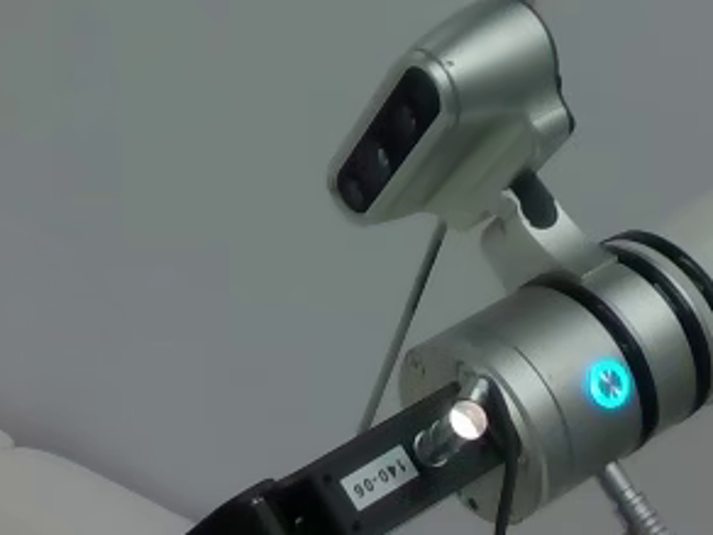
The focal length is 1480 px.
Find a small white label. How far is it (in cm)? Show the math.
Pixel: (389, 470)
Endpoints: (350, 495), (409, 460)
Size in pixels = √((409 - 350)² + (495 - 460)²) = 69 px
Actual size ≈ 2.1 cm
Depth = focal length · actual size / size in pixels = 1480 · 2.1 / 69 = 45.0 cm
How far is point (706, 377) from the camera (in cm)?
47.8
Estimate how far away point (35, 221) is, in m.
0.946
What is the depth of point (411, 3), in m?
0.876
